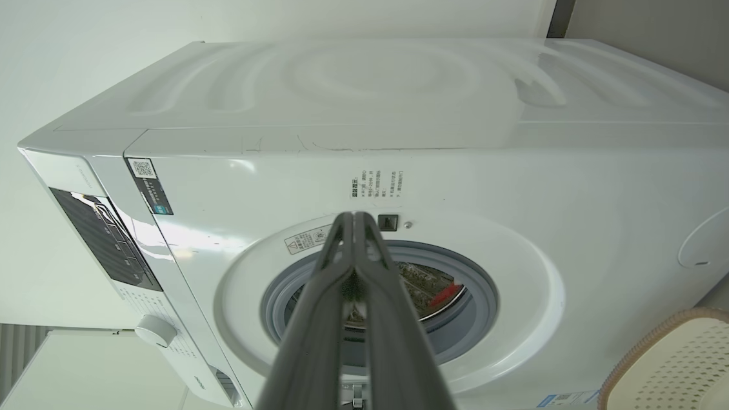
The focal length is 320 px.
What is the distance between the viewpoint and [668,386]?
455 mm

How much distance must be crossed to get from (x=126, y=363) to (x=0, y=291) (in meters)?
0.758

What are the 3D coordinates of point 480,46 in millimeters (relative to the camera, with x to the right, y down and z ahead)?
(242, -334, 670)

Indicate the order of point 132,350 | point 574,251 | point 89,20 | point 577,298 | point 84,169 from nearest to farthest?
1. point 84,169
2. point 574,251
3. point 577,298
4. point 89,20
5. point 132,350

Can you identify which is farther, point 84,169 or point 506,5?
point 506,5

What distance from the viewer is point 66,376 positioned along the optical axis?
1180mm

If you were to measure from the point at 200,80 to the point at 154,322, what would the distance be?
1.166 ft

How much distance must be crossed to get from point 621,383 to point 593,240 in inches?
10.86

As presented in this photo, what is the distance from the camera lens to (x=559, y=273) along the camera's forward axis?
0.389 meters

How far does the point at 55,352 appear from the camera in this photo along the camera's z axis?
1253 mm

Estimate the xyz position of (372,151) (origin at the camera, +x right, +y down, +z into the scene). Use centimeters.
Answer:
(0.7, -4.7, 28.1)

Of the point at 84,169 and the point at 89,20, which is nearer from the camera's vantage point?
the point at 84,169

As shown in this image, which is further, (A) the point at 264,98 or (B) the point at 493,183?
(A) the point at 264,98

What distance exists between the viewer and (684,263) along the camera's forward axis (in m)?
0.396

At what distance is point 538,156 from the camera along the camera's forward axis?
29.0 centimetres

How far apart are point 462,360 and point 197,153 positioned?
20.90 inches

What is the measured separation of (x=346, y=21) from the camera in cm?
77.0

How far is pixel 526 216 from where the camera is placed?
1.085ft

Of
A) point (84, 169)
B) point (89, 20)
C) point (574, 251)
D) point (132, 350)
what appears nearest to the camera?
point (84, 169)

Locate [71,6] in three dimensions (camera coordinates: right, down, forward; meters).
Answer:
(-0.716, -0.487, 0.707)

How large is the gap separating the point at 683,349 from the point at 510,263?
10.00 inches

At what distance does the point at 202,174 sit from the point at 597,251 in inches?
16.98

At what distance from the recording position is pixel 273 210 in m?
0.313
